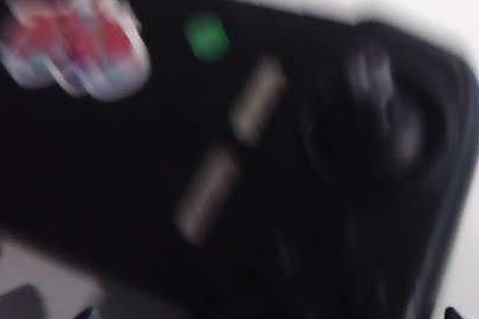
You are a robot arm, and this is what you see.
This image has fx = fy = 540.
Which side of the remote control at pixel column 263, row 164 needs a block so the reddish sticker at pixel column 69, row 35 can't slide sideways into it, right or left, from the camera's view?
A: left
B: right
A: left
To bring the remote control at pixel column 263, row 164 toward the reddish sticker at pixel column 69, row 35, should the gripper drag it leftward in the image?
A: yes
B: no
A: yes
